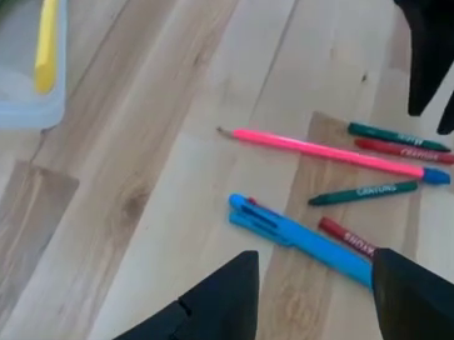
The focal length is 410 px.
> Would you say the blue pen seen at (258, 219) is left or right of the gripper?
left
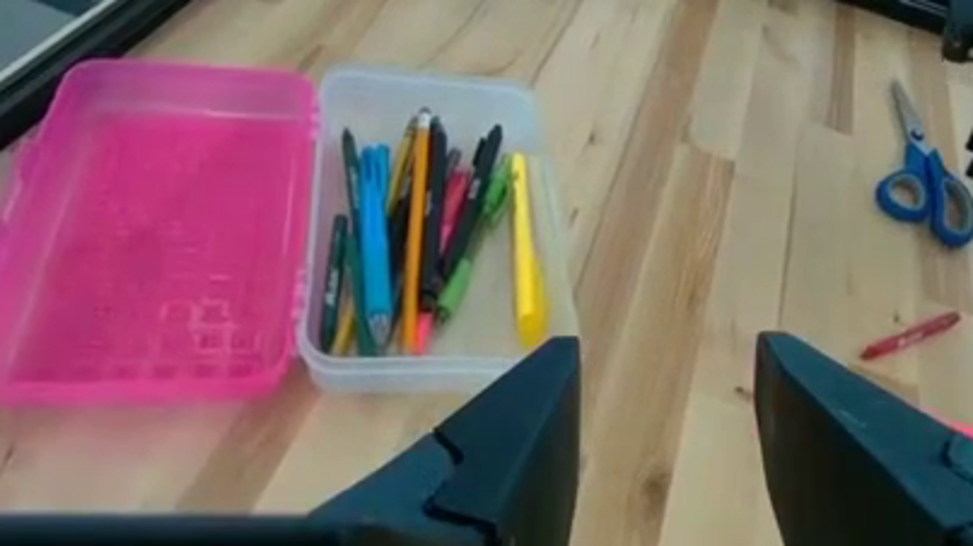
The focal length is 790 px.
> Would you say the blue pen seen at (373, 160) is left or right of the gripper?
left
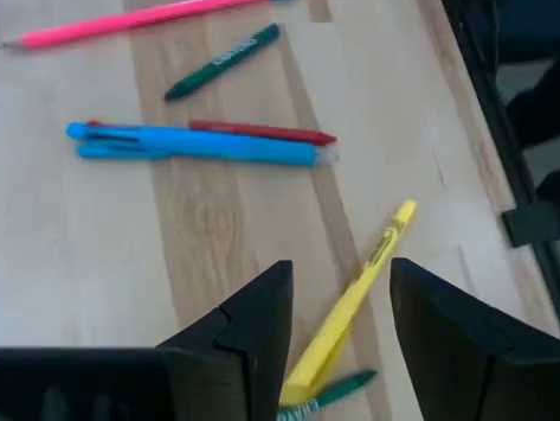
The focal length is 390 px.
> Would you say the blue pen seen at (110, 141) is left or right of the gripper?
left
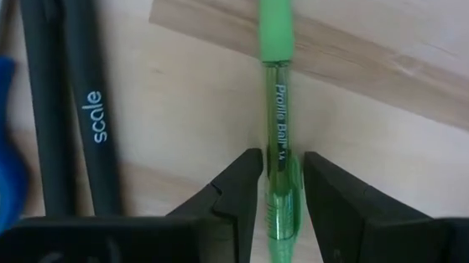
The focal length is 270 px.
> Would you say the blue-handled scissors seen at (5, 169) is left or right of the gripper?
left
